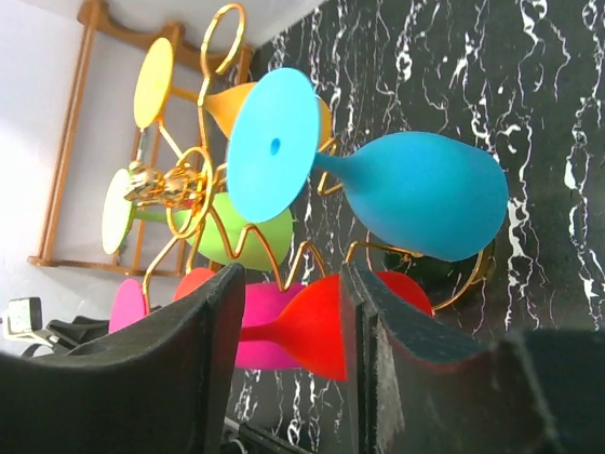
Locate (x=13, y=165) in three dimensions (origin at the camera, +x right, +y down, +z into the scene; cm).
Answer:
(-52.6, -11.1, 77.9)

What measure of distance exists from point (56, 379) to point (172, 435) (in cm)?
4.6

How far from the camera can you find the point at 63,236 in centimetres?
82.4

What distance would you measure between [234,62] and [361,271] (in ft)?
2.873

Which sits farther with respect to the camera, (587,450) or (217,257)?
(217,257)

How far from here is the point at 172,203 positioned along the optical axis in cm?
29.5

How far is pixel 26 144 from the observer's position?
2.601ft

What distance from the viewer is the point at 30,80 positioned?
2.620 feet

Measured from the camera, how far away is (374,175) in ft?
0.775

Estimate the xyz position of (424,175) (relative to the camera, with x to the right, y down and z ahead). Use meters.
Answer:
(0.069, -0.029, 0.240)

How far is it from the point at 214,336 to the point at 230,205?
0.313 m

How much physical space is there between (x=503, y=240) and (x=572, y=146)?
106 mm

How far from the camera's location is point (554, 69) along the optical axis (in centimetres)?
39.7

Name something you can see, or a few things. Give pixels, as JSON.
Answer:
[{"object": "blue glass", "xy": [422, 189]}]

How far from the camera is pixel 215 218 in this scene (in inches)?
12.61

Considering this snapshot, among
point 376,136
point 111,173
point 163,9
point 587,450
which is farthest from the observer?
point 111,173

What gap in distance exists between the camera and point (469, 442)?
2.12 inches

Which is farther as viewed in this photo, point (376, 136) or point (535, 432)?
point (376, 136)
